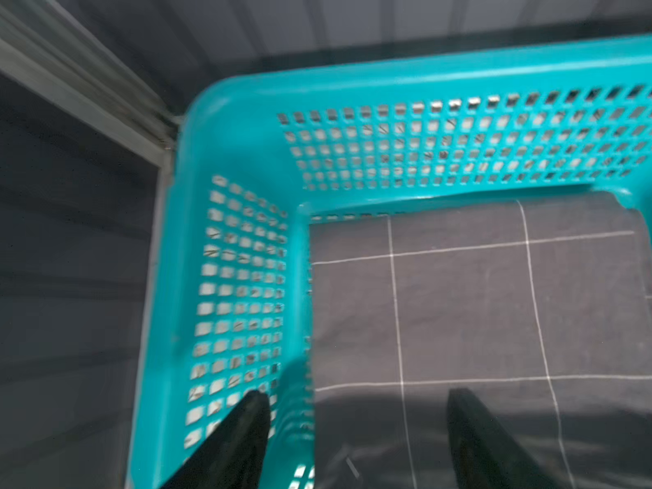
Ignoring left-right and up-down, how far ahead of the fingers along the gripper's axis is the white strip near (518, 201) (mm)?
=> 143 millimetres.
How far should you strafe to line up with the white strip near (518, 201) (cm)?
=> Right by 12.7 centimetres.
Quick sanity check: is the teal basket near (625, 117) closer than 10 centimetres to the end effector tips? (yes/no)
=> No.
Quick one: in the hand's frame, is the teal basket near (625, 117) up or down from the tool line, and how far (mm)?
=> Up by 78 millimetres.
